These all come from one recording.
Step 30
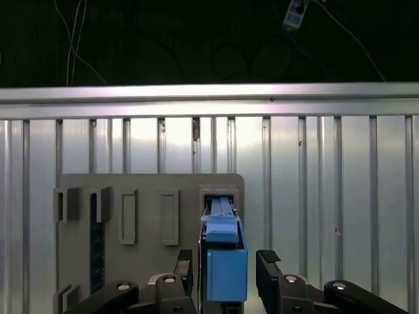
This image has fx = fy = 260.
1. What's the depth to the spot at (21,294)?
296 millimeters
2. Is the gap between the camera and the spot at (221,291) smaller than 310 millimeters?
yes
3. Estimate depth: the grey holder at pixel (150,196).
285 millimeters
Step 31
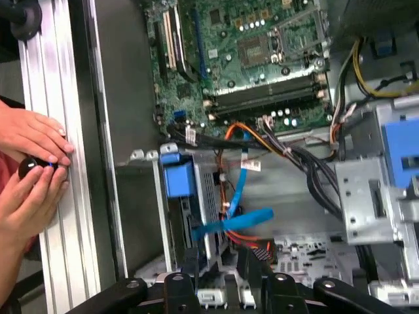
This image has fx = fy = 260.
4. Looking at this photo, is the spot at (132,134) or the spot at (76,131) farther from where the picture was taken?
the spot at (76,131)
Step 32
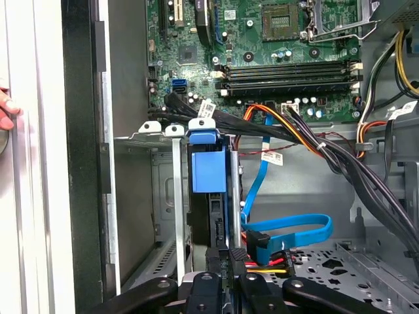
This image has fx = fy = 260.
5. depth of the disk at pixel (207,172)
168 millimeters
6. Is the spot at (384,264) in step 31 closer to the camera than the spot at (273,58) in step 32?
yes
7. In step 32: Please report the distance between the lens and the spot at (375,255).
281 millimeters
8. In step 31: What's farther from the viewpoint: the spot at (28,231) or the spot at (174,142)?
the spot at (28,231)
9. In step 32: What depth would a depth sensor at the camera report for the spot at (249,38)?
304 millimeters
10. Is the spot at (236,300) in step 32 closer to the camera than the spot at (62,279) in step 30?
yes
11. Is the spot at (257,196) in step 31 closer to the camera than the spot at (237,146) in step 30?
no
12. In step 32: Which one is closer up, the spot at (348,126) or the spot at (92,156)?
the spot at (92,156)
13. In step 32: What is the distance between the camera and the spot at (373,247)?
284 millimeters
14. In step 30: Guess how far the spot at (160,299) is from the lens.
99 millimeters
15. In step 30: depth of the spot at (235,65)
1126 millimeters
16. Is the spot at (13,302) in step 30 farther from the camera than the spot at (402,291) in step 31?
yes
